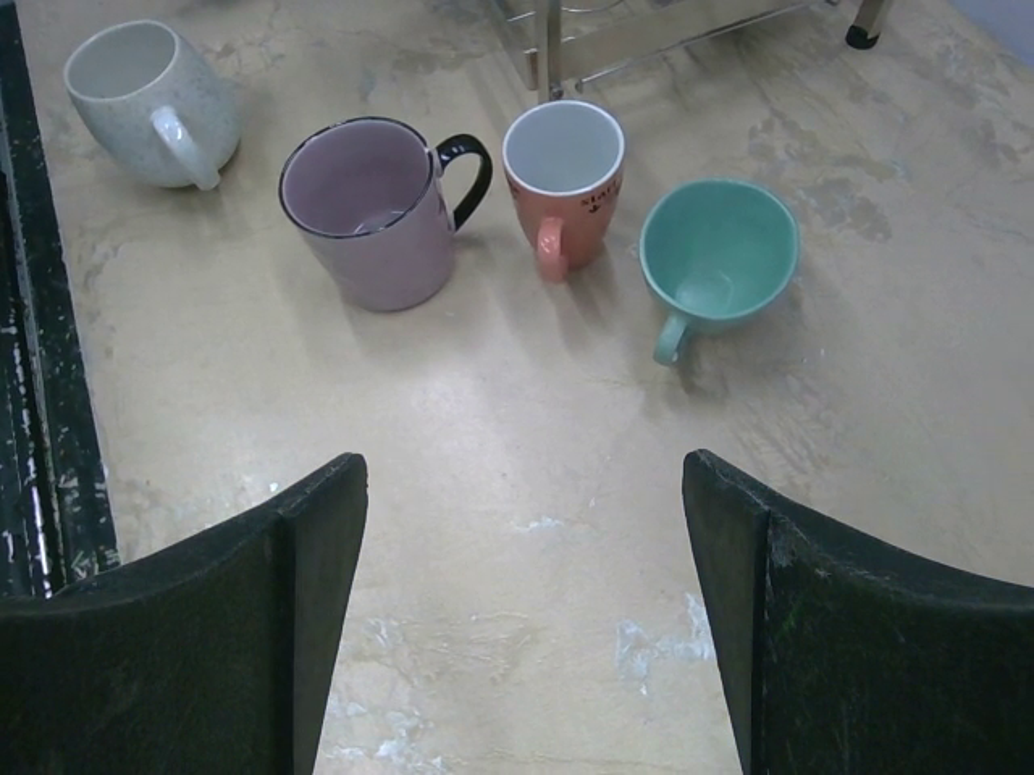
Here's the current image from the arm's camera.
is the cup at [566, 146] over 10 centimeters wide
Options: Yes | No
No
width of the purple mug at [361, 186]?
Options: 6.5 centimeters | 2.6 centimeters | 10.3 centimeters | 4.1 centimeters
10.3 centimeters
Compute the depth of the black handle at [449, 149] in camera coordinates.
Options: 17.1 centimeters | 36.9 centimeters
36.9 centimeters
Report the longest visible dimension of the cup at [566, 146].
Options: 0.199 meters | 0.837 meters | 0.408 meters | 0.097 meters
0.097 meters
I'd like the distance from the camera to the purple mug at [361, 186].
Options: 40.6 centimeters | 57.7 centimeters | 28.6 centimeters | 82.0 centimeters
40.6 centimeters
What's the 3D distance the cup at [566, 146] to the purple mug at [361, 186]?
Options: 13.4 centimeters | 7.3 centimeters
13.4 centimeters
